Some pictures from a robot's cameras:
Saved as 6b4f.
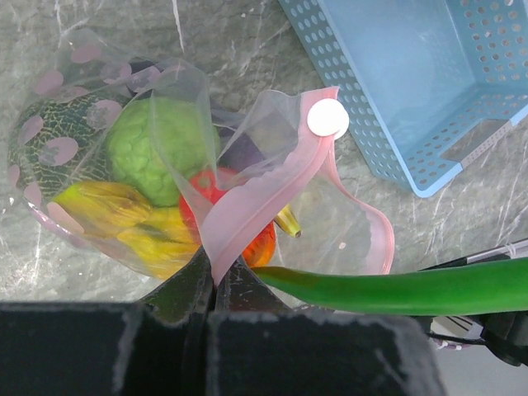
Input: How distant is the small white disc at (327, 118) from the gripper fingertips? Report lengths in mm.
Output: Around 65 mm, I'd say.
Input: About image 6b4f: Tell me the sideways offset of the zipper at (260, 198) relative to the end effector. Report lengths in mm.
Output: It comes to 14 mm right.
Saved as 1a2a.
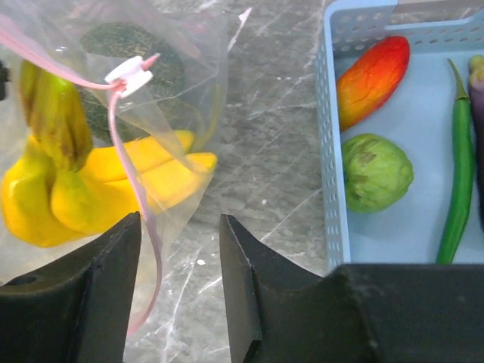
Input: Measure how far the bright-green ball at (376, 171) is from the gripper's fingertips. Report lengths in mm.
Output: roughly 209 mm
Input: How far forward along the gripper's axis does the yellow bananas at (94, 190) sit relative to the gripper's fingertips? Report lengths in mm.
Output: Estimated 53 mm.
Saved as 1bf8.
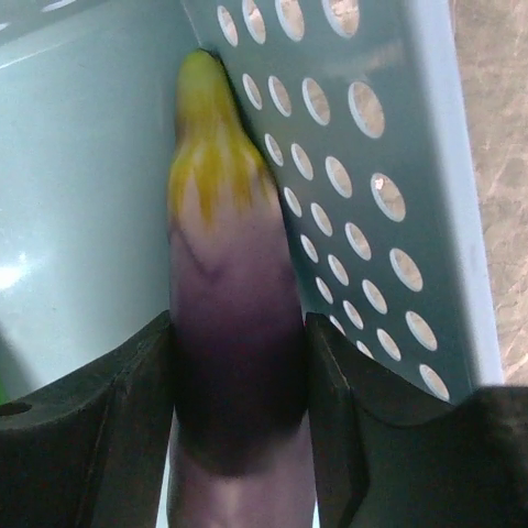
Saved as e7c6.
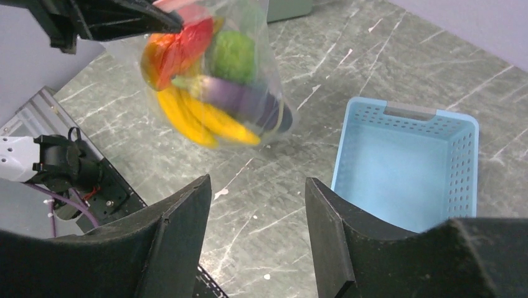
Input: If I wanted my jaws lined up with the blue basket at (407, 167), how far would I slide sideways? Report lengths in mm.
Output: Just about 266 mm right.
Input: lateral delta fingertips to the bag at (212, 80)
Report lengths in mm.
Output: That's 61 mm left.
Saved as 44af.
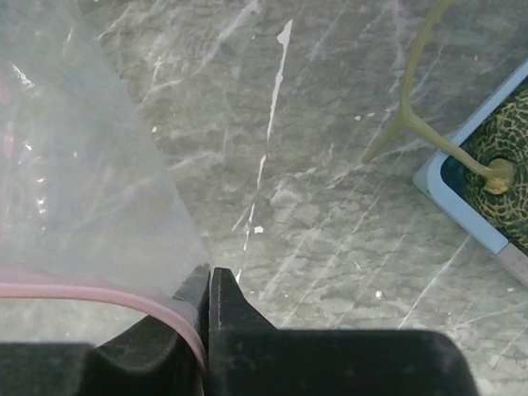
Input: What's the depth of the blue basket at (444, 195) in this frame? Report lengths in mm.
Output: I'd estimate 244 mm.
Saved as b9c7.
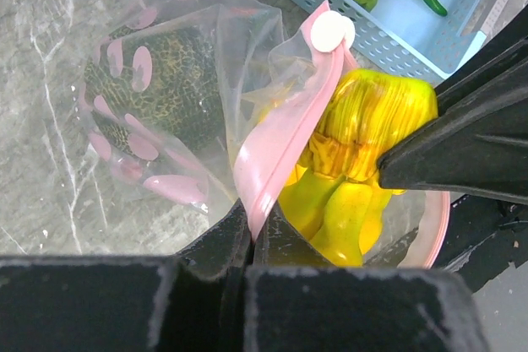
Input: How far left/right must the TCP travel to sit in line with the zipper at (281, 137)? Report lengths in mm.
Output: Approximately 8 mm right.
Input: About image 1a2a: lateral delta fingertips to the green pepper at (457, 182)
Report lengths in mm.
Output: 270 mm right, more or less.
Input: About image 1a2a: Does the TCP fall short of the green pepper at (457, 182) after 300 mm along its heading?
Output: no
